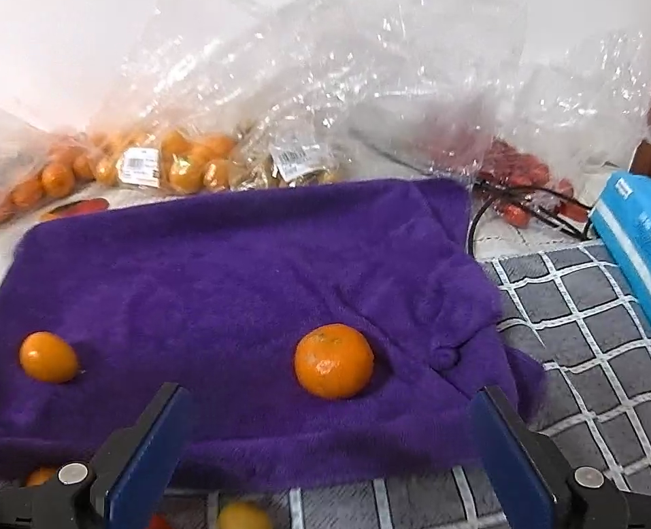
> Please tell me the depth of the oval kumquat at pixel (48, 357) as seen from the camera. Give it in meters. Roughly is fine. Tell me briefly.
Close to 0.21 metres.
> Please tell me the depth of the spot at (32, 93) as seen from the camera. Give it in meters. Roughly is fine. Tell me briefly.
Close to 0.40 metres.
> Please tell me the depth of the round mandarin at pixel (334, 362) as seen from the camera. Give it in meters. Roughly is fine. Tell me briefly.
Close to 0.21 metres.
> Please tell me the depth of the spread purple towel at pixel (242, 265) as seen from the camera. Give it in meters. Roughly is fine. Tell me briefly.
Close to 0.30 metres.
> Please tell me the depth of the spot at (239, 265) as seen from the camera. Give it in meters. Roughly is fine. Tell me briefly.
Close to 0.30 metres.
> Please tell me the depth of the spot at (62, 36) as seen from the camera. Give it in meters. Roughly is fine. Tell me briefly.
Close to 0.36 metres.
